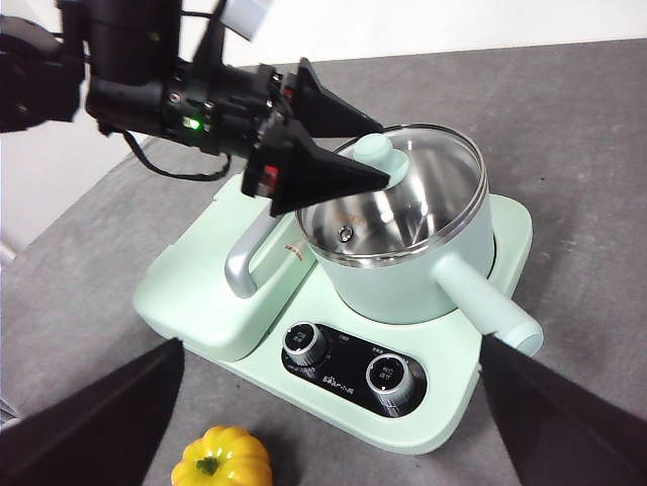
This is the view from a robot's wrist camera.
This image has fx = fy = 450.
In this camera frame, the fingers aim at the pumpkin at (222, 458) once they move down.
Horizontally, the pumpkin at (222, 458) is offset from the gripper to the left.
The approach-axis offset between the TCP and the pumpkin at (222, 458) is 17.6 cm.
